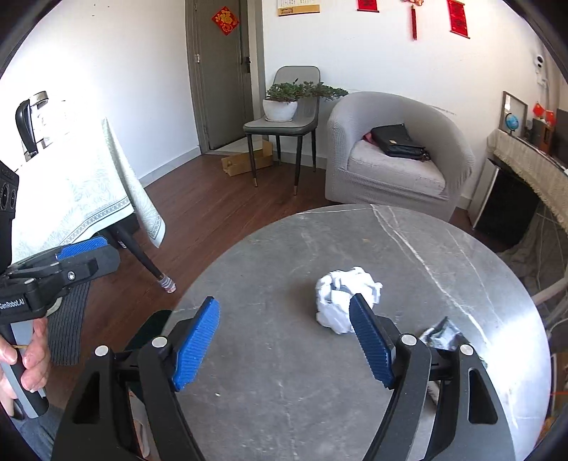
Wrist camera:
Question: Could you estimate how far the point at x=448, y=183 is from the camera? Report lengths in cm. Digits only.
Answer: 75.6

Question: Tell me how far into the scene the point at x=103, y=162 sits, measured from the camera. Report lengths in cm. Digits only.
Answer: 38.3

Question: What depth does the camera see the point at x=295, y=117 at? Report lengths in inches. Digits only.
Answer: 50.8

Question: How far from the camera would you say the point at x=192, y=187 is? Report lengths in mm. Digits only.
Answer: 1540

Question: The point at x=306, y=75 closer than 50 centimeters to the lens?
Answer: No

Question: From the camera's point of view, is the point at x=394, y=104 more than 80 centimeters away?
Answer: Yes

